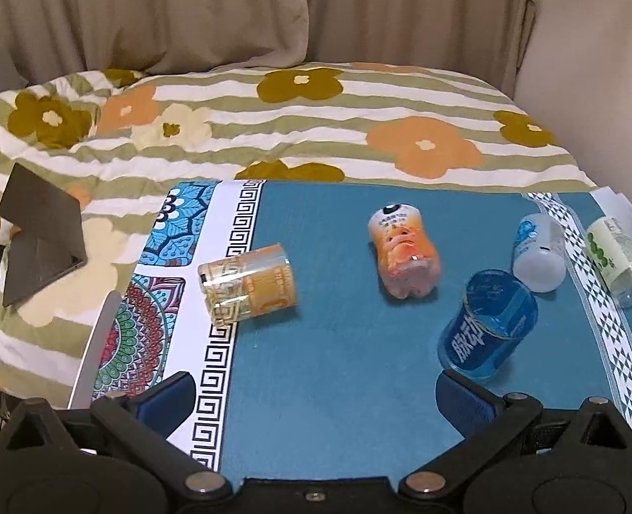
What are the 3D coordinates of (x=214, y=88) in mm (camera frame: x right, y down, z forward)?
(-320, -542, 1075)

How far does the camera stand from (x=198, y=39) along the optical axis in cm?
120.9

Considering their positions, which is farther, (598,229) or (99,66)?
(99,66)

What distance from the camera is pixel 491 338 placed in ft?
0.812

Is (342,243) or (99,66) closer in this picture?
(342,243)

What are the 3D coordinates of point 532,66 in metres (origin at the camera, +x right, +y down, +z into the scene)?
(0.835, -0.761, 1.142)

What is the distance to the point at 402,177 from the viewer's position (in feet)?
2.623

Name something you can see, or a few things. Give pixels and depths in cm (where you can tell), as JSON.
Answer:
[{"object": "dark tablet stand", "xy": [39, 235], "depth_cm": 55.3}, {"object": "clear blue cup", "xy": [488, 325]}, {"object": "teal cloth", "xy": [348, 343], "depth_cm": 33.2}, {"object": "flowered striped blanket", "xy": [272, 117], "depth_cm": 97.1}, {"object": "wall", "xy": [623, 67]}, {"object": "white panel", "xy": [94, 348], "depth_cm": 28.9}]

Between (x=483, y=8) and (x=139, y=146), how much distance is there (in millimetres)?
1353

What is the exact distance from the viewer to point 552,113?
1.096 meters

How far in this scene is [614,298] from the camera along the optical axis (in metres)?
0.355

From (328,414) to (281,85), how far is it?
1028mm

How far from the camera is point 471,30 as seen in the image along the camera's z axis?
1.225 meters

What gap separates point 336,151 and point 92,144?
28.12 inches

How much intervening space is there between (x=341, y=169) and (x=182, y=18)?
94.5 centimetres

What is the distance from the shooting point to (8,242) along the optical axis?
2.244 ft

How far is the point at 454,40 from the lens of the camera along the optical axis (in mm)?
1269

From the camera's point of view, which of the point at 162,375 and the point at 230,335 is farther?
the point at 230,335
